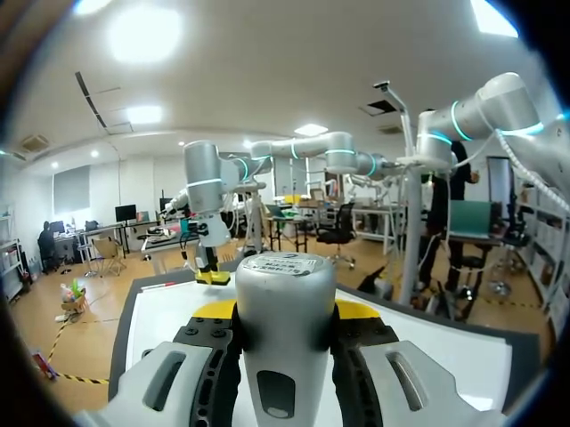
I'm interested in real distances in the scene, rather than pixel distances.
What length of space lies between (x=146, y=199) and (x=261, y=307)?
5.267m

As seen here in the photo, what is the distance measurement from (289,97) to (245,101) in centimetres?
70.9

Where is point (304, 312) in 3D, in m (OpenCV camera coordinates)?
(0.006, 0.038, 0.071)

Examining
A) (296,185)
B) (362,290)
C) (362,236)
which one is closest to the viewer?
(362,290)

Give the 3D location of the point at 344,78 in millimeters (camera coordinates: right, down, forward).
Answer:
(745, -1939, 1959)

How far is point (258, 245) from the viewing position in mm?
2488

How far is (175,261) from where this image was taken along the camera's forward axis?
9.298 ft

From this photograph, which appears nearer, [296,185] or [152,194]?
[152,194]

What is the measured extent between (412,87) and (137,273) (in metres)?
5.312

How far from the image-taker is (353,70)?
1.740 metres

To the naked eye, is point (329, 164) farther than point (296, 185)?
No

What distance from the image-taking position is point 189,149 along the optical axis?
16.20 inches

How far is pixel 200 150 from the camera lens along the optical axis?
1.359 feet

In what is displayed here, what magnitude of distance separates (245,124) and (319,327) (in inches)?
161.37

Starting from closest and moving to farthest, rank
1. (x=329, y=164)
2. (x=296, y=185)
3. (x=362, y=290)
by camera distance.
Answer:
(x=329, y=164) → (x=362, y=290) → (x=296, y=185)

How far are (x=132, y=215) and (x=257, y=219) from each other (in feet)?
11.708

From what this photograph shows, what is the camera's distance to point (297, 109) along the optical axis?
3.028m

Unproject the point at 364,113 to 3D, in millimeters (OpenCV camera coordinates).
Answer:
(1468, -2099, 3054)

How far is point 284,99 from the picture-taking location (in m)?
2.609

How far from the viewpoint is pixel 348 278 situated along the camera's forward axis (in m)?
2.152

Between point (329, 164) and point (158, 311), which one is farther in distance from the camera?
point (329, 164)

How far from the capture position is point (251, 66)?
1.645 m

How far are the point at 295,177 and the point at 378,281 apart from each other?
14.235 feet
